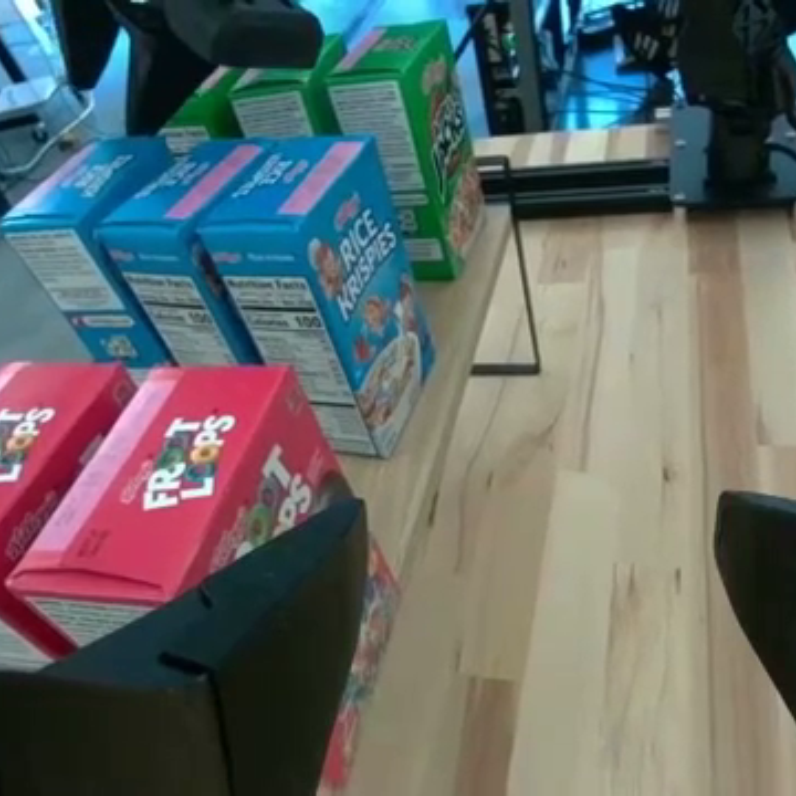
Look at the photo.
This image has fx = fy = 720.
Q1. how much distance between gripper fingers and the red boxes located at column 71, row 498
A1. 12.0 cm

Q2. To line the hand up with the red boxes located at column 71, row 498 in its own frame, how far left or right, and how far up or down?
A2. left: 10.5 cm / down: 2.3 cm

